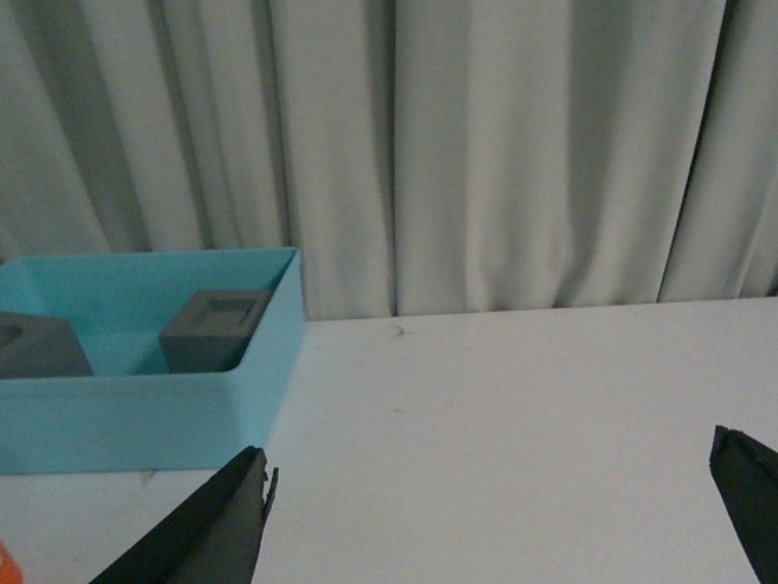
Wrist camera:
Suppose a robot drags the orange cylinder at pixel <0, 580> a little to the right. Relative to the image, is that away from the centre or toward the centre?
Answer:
toward the centre
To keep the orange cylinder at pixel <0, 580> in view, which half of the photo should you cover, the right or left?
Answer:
right
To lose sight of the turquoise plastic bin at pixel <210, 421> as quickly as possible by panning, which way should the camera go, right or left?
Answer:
right
